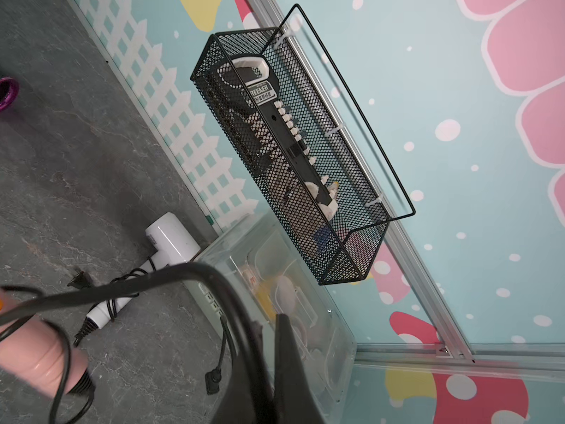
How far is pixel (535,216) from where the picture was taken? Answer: 15.3 in
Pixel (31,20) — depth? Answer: 18.4 in
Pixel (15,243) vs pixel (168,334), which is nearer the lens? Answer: pixel (15,243)
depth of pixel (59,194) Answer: 16.5 in
